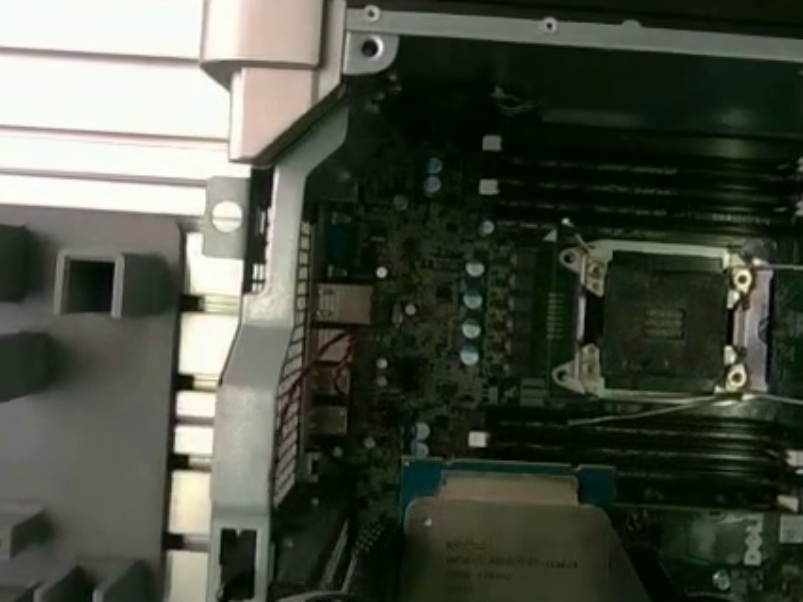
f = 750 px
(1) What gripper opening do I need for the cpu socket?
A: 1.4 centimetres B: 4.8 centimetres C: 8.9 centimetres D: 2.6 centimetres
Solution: C
